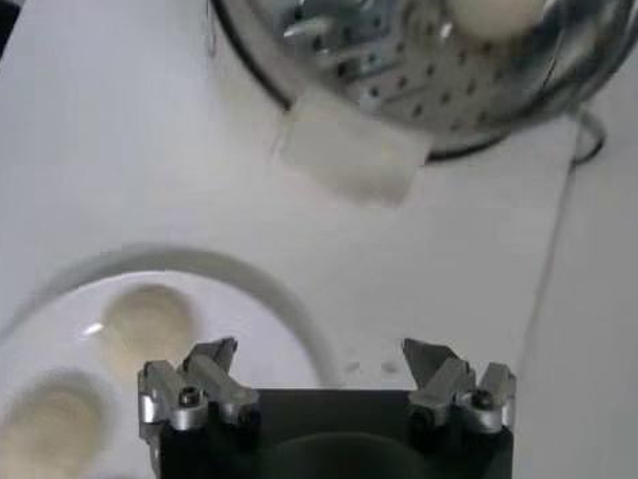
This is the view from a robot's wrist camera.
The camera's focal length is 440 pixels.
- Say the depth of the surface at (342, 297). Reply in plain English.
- The camera sees the surface at (342, 297) at a depth of 42.4 centimeters.
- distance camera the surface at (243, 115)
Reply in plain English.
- The surface at (243, 115) lies at roughly 41.8 centimeters from the camera.
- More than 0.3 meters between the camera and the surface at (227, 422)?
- No
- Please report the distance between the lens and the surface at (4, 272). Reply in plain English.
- The estimated depth of the surface at (4, 272) from the camera is 36.1 centimeters.
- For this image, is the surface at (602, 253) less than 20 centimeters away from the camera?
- No
